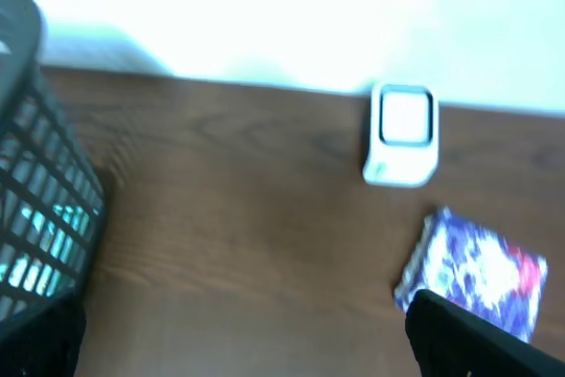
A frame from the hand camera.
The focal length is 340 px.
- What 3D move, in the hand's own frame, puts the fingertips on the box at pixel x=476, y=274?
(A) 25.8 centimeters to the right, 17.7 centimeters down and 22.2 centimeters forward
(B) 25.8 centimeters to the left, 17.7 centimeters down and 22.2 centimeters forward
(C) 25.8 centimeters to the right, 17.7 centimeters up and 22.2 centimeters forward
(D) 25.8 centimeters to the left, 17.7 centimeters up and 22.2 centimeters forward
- A
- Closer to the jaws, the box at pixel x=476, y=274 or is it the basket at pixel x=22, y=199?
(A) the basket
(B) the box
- A
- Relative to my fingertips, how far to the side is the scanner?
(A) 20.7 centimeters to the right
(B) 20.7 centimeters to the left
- A
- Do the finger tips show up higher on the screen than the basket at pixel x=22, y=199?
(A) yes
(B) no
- B
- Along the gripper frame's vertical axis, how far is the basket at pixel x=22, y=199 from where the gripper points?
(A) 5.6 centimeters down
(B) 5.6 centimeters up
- A
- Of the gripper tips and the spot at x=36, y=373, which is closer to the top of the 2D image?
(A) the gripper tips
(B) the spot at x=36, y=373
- A
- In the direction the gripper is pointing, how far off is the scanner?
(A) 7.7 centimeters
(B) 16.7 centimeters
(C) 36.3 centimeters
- C
